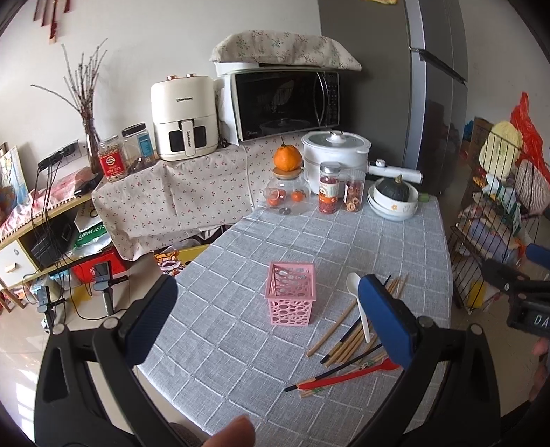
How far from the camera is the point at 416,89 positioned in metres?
0.575

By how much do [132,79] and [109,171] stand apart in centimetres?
43.1

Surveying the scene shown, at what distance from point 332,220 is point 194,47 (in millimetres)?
907

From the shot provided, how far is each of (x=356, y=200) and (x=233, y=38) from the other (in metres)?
0.610

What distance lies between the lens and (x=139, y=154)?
1.956ft

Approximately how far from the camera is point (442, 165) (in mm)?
923

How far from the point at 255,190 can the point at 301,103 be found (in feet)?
1.259

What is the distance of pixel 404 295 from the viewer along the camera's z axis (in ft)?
1.252

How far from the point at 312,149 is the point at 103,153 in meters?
0.681

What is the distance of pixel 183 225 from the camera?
2.388 feet

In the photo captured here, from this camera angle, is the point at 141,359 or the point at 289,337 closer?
the point at 141,359

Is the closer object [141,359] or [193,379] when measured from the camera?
[141,359]

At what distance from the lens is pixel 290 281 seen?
0.378 m

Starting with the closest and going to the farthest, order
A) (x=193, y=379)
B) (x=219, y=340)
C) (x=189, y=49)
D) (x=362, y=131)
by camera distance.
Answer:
(x=193, y=379) < (x=219, y=340) < (x=189, y=49) < (x=362, y=131)

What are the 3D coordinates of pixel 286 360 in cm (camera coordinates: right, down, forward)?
(2.1, 22.9, 30.8)

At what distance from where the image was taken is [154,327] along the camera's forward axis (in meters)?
0.077

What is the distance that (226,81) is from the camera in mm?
594

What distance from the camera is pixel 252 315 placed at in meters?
0.381

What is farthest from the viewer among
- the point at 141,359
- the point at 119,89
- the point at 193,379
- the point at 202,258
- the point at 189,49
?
the point at 189,49

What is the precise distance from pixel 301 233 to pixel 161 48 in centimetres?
92.8

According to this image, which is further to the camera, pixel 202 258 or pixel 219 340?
pixel 202 258

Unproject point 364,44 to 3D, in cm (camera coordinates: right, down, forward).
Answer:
(41.3, -78.6, 64.4)

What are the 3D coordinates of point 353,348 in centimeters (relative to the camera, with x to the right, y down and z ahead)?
(13.5, 21.5, 30.6)
